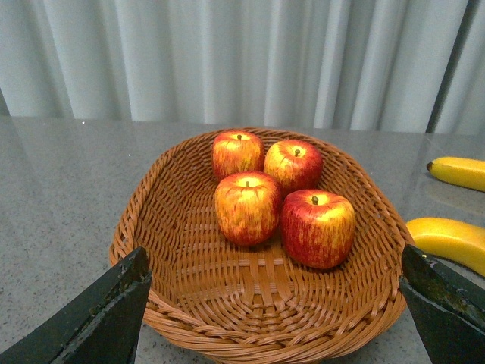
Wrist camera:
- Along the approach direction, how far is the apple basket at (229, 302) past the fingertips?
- 3.4 in
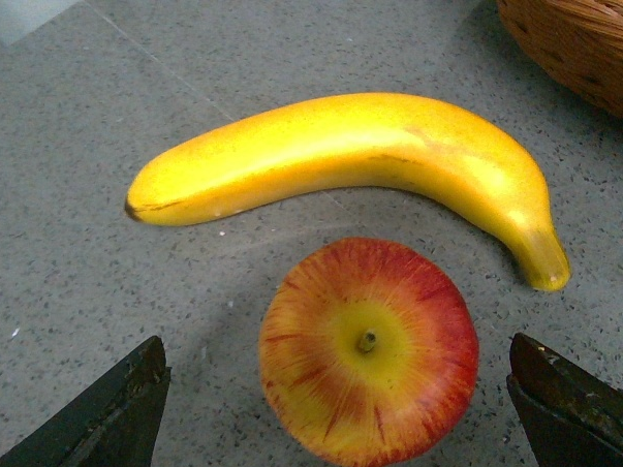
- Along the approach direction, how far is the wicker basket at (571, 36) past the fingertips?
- 4.3 in
